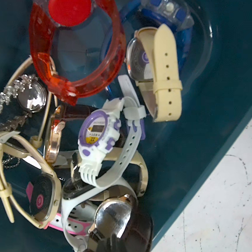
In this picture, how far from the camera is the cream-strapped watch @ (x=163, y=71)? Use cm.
roughly 12.5cm
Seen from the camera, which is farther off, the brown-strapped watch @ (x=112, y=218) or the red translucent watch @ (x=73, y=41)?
the red translucent watch
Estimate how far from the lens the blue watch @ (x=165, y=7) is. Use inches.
roughly 5.2in
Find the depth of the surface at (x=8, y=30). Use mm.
roughly 123mm
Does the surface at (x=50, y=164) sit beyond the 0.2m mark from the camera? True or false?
false
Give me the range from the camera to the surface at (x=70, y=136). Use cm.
roughly 18.0cm
